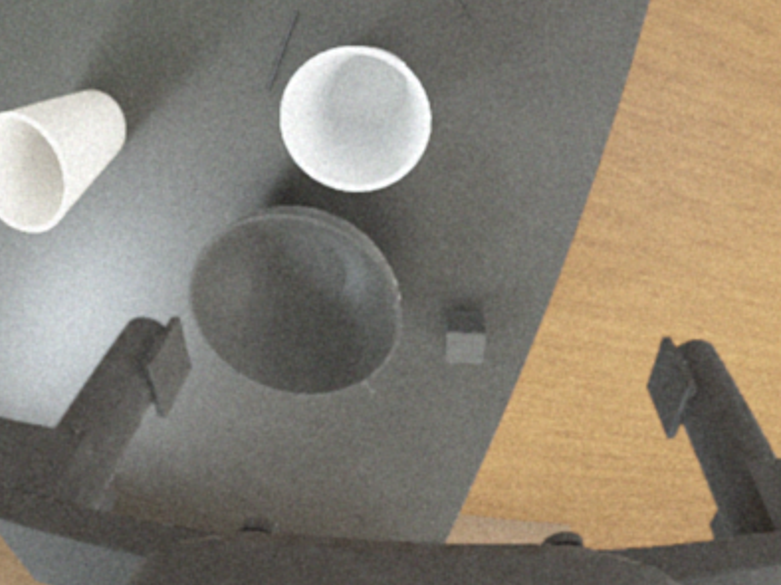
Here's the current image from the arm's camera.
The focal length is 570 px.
1. How far away from the fingertips is the driver bit at pixel (282,50) in m? Use a full sentence.
From the end effector fingertips to the driver bit at pixel (282,50) it is 0.329 metres.
2. what's the side-to-side gap from the fingers to the bowl at pixel (296,302)
(in m) Use a full sentence.
Laterally, the bowl at pixel (296,302) lies away from the gripper tips by 0.113 metres to the left.
3. Need the left-right offset of the cube at pixel (464,338) wrt the fingertips. (in m) Use a full sentence.
Compared with the fingertips, the cube at pixel (464,338) sits off to the side by 0.033 metres to the right.
4. What is the remaining forward travel for the fingers to reach the cup at pixel (355,117) in m? Use a full sentence.
The gripper's remaining advance to be level with the cup at pixel (355,117) is 0.311 metres.
5. Is the cup at pixel (355,117) within 0.03 metres of the gripper's line of approach?
No
6. Left or right of the claw is the cup at pixel (32,163)? Use a full sentence.
With the gripper as reference, the cup at pixel (32,163) sits to the left.
7. Please say whether the point at (339,199) lies to the right of the robot's hand.
No
